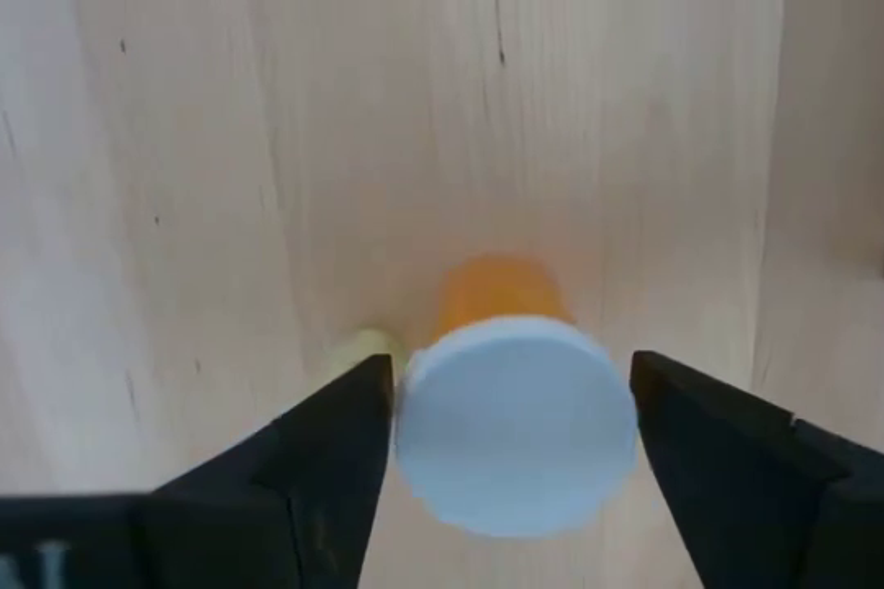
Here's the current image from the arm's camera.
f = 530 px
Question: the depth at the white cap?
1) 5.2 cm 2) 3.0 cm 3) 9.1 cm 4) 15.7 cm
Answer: 3

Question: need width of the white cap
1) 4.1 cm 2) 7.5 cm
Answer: 1

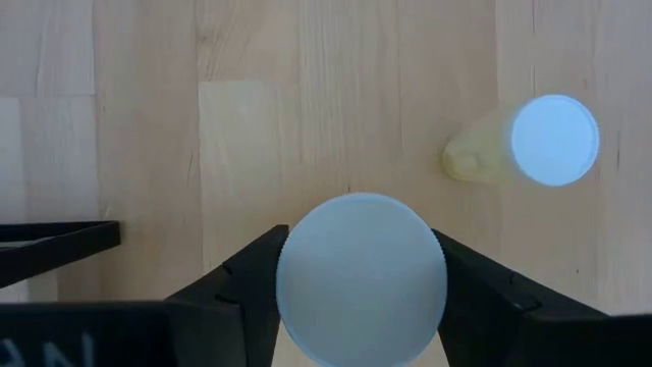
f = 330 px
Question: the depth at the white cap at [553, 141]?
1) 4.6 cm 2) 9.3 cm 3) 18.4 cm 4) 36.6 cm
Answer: 2

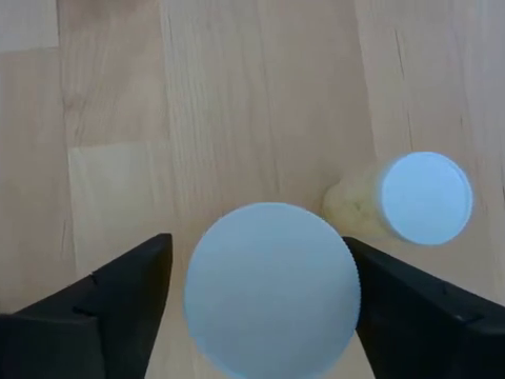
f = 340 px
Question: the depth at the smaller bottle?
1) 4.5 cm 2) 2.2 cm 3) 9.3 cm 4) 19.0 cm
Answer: 3

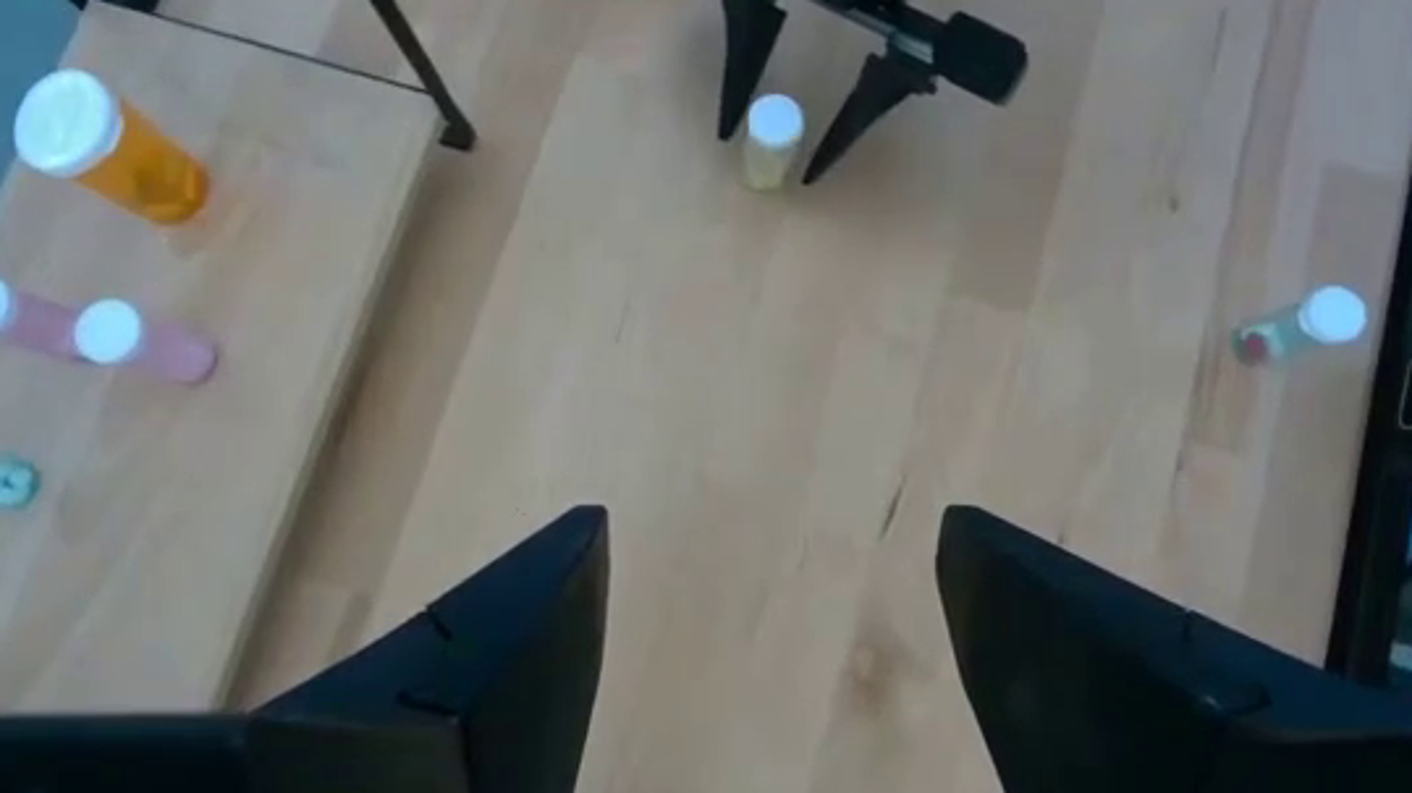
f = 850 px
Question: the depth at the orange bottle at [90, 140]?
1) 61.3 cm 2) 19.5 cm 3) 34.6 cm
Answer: 3

